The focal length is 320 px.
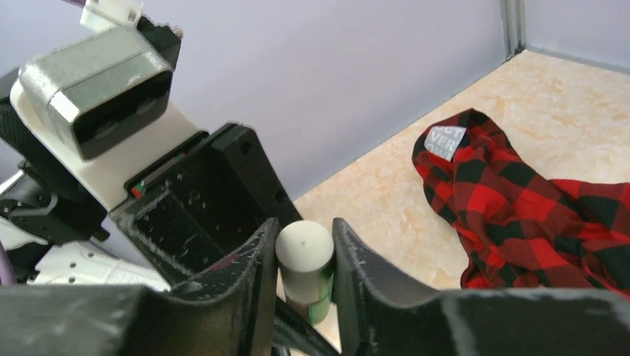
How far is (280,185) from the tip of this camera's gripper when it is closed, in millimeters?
34

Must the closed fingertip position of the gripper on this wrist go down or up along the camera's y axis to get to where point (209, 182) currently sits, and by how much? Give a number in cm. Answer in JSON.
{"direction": "up", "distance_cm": 1.9}

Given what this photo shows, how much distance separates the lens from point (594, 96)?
0.529 m

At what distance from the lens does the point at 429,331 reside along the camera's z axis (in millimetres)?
36

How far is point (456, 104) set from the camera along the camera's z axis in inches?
26.29

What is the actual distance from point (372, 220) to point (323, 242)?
0.454 metres

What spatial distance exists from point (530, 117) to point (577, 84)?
0.103 metres

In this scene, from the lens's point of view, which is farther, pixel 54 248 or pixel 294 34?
pixel 294 34

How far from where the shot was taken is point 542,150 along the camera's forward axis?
1.660 ft

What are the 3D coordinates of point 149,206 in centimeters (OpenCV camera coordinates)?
(-6.7, 1.1, 13.0)

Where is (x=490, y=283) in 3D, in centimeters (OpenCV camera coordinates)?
(19.8, 11.7, 36.0)

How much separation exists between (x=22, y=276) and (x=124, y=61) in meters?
0.413

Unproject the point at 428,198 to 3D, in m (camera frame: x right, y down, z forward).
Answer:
(0.185, 0.030, 0.525)

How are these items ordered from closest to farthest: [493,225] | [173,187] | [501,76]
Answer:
[173,187]
[493,225]
[501,76]

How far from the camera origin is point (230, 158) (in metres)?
0.154

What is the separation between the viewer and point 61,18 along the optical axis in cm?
45.6

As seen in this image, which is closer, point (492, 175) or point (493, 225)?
point (493, 225)

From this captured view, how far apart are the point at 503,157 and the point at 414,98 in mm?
308

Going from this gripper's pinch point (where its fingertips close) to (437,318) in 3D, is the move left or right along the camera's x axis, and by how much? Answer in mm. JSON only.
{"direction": "right", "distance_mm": 17}

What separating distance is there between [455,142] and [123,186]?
0.498 meters

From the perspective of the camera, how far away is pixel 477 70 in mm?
751

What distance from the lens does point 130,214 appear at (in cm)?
12.8

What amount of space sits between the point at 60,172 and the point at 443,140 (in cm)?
49.9

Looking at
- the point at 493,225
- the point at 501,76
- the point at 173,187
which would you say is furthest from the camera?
the point at 501,76

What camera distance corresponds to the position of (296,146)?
0.696 metres

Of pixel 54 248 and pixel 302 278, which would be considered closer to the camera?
pixel 302 278

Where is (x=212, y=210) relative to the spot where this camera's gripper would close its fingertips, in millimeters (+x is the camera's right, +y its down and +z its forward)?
(-50, -5, 18)
